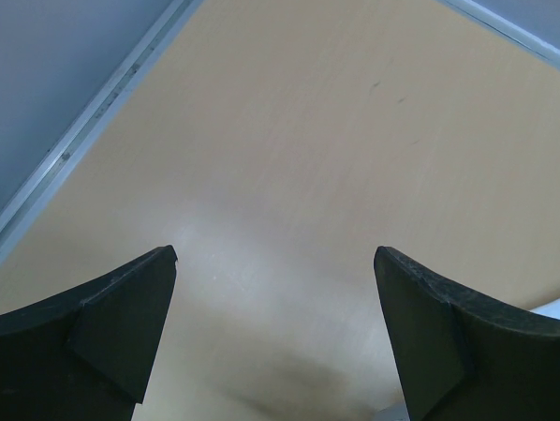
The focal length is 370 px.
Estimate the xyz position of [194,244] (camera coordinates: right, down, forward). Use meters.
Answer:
(-0.080, 0.032, 0.343)

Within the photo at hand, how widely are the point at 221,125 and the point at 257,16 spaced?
0.476 ft

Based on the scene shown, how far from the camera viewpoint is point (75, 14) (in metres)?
0.336

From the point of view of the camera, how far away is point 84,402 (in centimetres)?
8.6

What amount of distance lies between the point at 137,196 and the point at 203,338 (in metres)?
0.146

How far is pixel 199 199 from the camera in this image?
13.98 inches

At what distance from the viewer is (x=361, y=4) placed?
17.58 inches

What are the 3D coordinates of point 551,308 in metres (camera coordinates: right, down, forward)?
(0.272, 0.099, 0.355)

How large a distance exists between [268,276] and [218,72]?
222mm

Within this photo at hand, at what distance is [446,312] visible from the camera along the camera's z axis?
8.4cm

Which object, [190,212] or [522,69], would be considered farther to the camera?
[522,69]

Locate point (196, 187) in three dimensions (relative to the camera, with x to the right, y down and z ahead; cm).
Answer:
(-8.1, -2.3, 35.8)

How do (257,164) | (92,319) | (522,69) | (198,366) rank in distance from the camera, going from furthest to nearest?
(522,69)
(257,164)
(198,366)
(92,319)

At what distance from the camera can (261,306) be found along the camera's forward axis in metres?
0.336

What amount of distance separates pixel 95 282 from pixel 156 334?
0.116 feet

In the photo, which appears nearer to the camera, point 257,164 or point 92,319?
point 92,319

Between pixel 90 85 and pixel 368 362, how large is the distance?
399mm

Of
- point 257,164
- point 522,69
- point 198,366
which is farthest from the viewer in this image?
point 522,69

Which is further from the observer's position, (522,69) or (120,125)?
(522,69)

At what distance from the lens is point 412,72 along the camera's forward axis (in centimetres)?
42.9

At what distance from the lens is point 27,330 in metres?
0.070

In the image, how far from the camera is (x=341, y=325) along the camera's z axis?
0.340 metres
